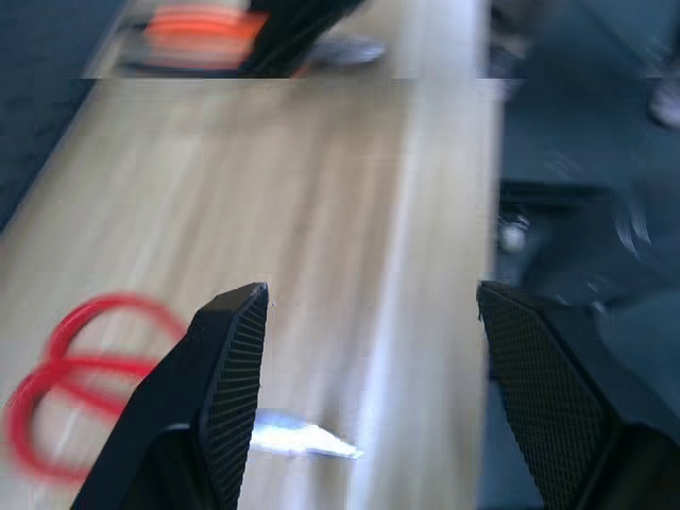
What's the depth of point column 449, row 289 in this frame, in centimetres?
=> About 21.0 centimetres.
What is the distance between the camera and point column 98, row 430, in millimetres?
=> 201 millimetres.
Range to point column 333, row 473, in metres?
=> It's roughly 0.180 metres from the lens.
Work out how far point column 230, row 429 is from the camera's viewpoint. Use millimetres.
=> Depth: 70 millimetres.
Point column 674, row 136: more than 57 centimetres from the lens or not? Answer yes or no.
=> yes
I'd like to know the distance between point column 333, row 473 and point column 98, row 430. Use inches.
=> Approximately 4.6 inches.
